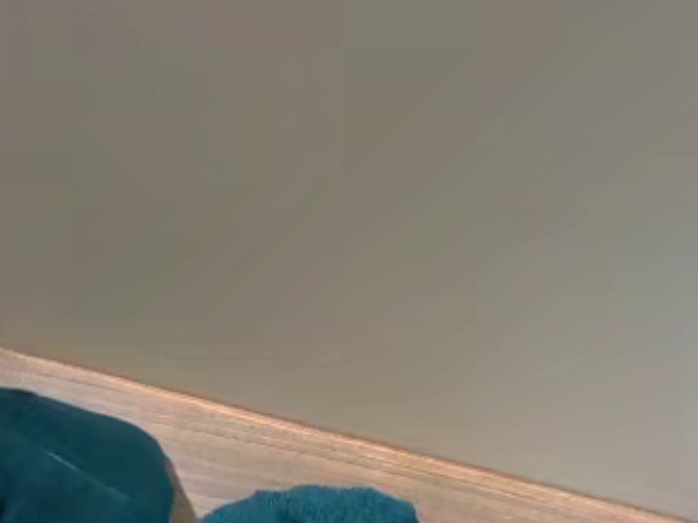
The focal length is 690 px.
- the spot at pixel [519, 511] depth estimate (cm): 67.7
- the spot at pixel [357, 171] depth estimate (cm): 49.9
- the spot at pixel [462, 22] depth estimate (cm): 41.9
